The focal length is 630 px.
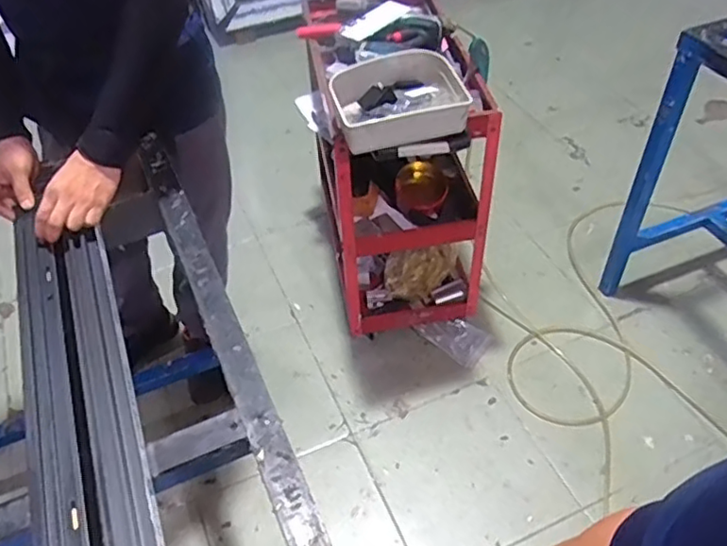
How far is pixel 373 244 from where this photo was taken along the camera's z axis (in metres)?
1.560

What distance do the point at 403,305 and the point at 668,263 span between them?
2.518 ft

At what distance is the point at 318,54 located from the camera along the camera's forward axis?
62.72 inches

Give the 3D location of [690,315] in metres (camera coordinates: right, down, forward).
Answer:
(0.939, 0.121, 1.818)

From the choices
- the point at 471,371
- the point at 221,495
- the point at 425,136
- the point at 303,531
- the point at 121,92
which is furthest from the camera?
the point at 471,371

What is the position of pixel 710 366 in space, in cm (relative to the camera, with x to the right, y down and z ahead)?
(91.3, 24.7, 166.6)

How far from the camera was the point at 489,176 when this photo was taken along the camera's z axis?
142.8cm

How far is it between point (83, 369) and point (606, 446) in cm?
124.7

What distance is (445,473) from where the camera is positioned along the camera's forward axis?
1.518 meters

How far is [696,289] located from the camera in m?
1.845

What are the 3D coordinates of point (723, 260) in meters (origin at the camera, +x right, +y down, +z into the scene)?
(1.031, -0.036, 1.812)

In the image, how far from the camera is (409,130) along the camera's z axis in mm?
1278

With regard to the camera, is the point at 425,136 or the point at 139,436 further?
the point at 425,136

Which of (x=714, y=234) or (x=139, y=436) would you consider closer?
(x=139, y=436)

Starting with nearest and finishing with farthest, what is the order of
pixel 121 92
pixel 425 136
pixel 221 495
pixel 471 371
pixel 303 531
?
pixel 303 531
pixel 121 92
pixel 425 136
pixel 221 495
pixel 471 371

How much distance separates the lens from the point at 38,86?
43.29 inches

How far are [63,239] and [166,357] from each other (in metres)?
0.955

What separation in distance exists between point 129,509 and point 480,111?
40.90 inches

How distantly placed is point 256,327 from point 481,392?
0.650 meters

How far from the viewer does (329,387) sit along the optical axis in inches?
67.58

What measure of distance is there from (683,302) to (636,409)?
42.3 cm

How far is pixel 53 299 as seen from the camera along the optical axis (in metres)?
0.849
